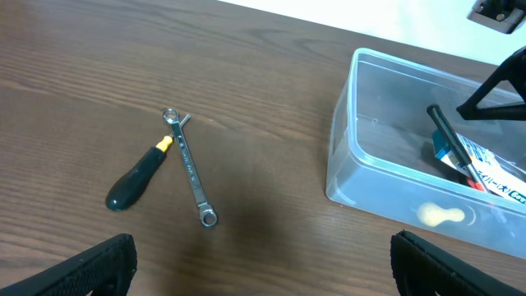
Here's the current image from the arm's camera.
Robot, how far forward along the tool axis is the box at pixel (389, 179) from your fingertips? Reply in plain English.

For the fingertips to be even with the box at pixel (389, 179), the arm must advance 124 mm.

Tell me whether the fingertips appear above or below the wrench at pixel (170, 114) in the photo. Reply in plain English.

The fingertips appear below the wrench at pixel (170, 114) in the photo.

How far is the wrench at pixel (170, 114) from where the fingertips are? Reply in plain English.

Measured at the fingertips, my distance to the wrench is 289 mm.

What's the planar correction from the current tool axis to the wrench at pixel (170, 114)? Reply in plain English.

In gripper coordinates, pointing the fingers straight at the wrench at pixel (170, 114) calls for a shift of 123 mm left and 41 mm down.

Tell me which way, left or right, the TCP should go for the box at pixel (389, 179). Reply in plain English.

Compared with the jaws, the box at pixel (389, 179) is off to the right.

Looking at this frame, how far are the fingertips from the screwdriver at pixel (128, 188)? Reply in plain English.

The separation between the fingertips and the screwdriver at pixel (128, 188) measures 211 mm.

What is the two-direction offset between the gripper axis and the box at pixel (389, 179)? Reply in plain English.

In the gripper's frame, pointing the fingers straight at the box at pixel (389, 179) calls for a shift of 108 mm right and 53 mm down.

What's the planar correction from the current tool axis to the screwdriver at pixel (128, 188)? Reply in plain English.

In gripper coordinates, pointing the fingers straight at the screwdriver at pixel (128, 188) calls for a shift of 133 mm left and 77 mm down.

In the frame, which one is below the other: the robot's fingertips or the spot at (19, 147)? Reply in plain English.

In the frame, the robot's fingertips are below the spot at (19, 147).

